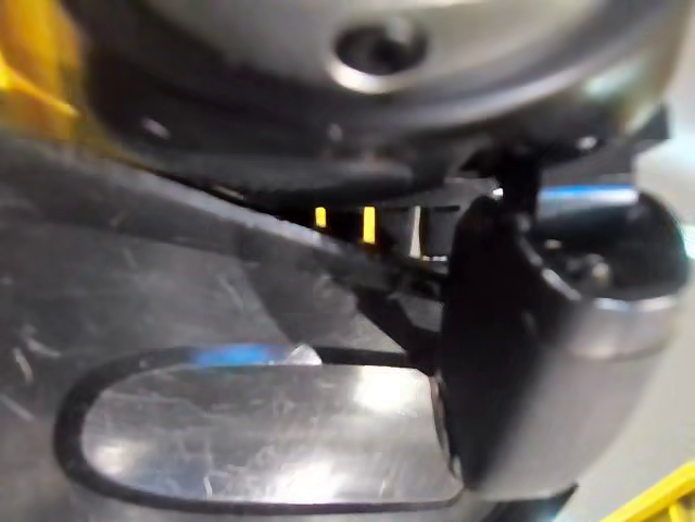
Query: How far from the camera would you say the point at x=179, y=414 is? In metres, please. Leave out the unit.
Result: 0.084
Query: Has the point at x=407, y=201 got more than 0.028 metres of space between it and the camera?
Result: Yes
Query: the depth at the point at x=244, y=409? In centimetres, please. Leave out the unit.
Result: 8.8
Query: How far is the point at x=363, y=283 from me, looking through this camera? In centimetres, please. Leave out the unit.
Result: 7.7
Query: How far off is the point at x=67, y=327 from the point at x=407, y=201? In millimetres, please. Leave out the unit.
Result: 76
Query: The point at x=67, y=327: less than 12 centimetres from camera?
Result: Yes
